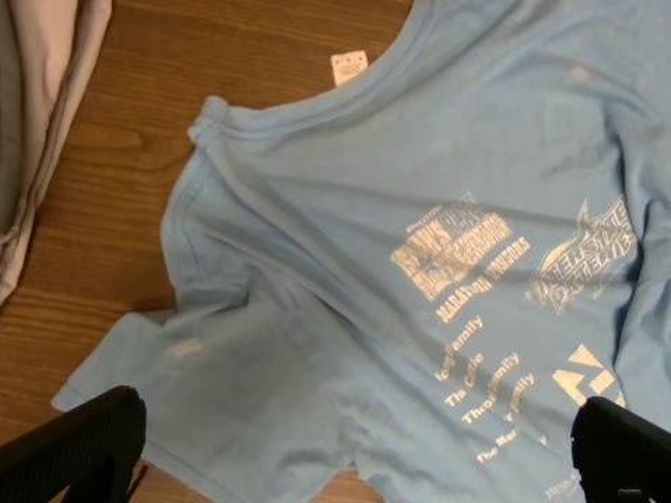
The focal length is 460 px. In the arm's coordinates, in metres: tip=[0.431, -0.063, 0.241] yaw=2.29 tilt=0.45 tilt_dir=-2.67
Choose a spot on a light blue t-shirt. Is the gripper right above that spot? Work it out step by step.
Light blue t-shirt: at (434, 224)
Spot straight below the gripper: (322, 291)
Error right in the picture ≈ 0.084 m
Error up in the picture ≈ 0.051 m
Picture right, in the arm's axes = (cos(yaw), sin(yaw)) = (cos(2.29), sin(2.29)) = (-0.659, 0.752)
Picture up, in the arm's axes = (-sin(yaw), cos(yaw)) = (-0.752, -0.659)
Move = error right × picture right + error up × picture up = 0.084 × (-0.659, 0.752) + 0.051 × (-0.752, -0.659) = (-0.094, 0.030) m
New position = tip + move = (0.431, -0.063) + (-0.094, 0.030) = (0.337, -0.033) m
Length of the move = √((-0.094)² + 0.030²) = 0.099 m
Lined up (within 0.02 m)? 0.099 ≥ 0.02, so no
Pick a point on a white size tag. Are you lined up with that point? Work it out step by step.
White size tag: at (350, 63)
Spot straight below the gripper: (322, 291)
Error right in the picture ≈ 0.019 m
Error up in the picture ≈ 0.168 m
Picture right, in the arm's axes = (cos(yaw), sin(yaw)) = (cos(2.29), sin(2.29)) = (-0.659, 0.752)
Picture up, in the arm's axes = (-sin(yaw), cos(yaw)) = (-0.752, -0.659)
Move = error right × picture right + error up × picture up = 0.019 × (-0.659, 0.752) + 0.168 × (-0.752, -0.659) = (-0.139, -0.096) m
New position = tip + move = (0.431, -0.063) + (-0.139, -0.096) = (0.292, -0.159) m
Length of the move = √((-0.139)² + (-0.096)²) = 0.169 m
Lined up (within 0.02 m)? 0.169 ≥ 0.02, so no
